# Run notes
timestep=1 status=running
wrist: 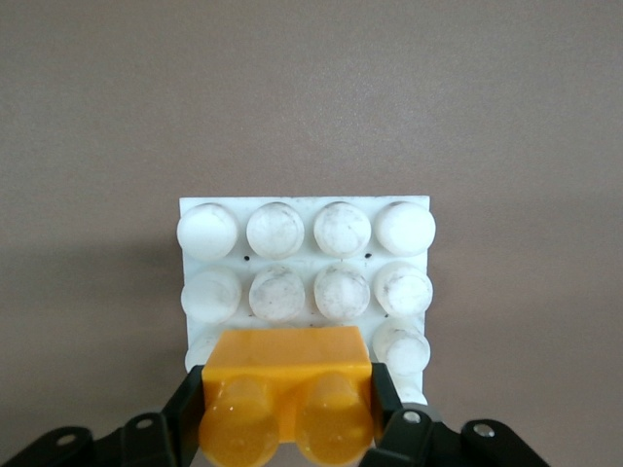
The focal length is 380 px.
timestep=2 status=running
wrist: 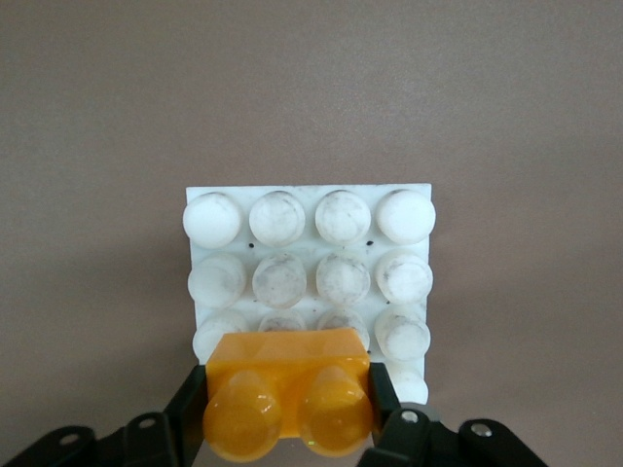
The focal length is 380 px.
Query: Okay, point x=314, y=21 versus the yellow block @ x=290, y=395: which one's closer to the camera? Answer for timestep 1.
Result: the yellow block @ x=290, y=395
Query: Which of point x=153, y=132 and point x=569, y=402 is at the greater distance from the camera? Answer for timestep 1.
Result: point x=569, y=402
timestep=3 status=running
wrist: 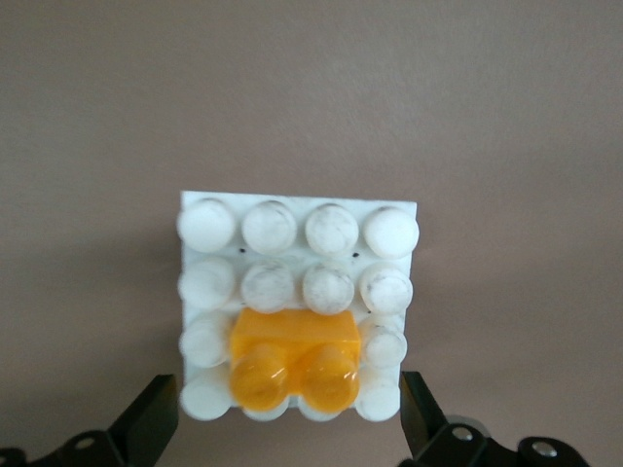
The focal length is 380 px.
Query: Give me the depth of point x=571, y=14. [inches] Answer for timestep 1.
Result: 7.5 inches
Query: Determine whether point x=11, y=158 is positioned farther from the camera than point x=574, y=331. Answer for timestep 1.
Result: no
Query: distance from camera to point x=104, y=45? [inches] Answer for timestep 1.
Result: 6.9 inches
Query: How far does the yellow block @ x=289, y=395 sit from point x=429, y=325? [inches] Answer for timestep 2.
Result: 4.0 inches
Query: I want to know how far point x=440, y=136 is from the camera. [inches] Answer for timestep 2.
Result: 7.6 inches
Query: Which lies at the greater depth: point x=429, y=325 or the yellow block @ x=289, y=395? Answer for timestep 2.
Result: point x=429, y=325
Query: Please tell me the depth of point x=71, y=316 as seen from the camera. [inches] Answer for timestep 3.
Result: 8.0 inches
